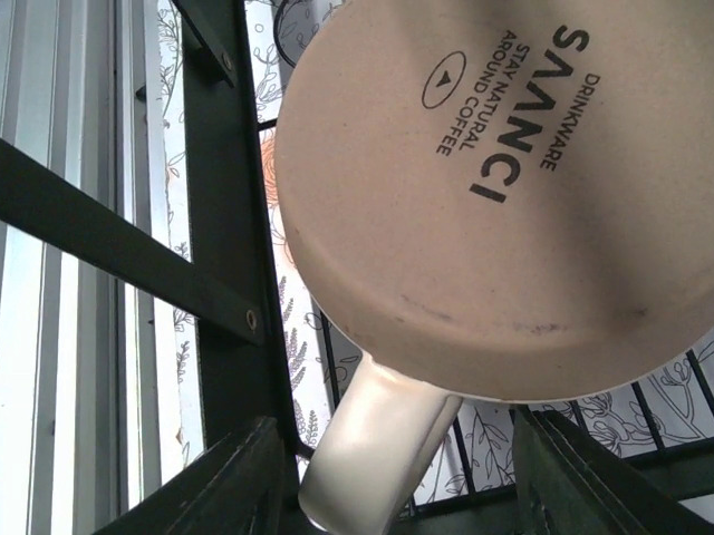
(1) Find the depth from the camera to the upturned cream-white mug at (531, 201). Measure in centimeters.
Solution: approximately 7.0 centimeters
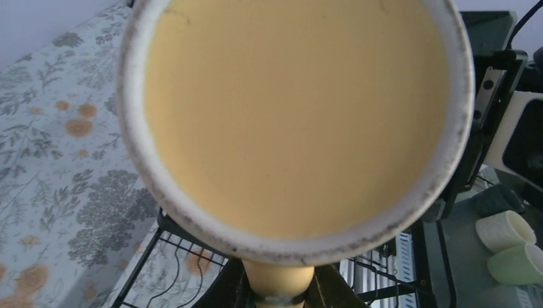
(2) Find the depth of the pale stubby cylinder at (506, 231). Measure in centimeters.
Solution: approximately 69.6 centimeters
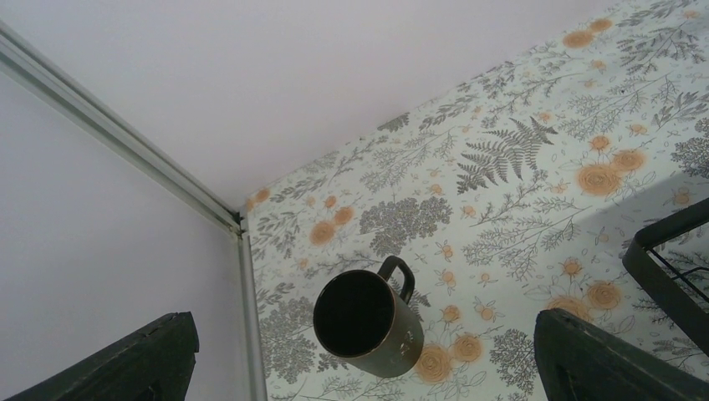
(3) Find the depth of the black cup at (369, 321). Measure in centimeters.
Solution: approximately 41.1 centimeters
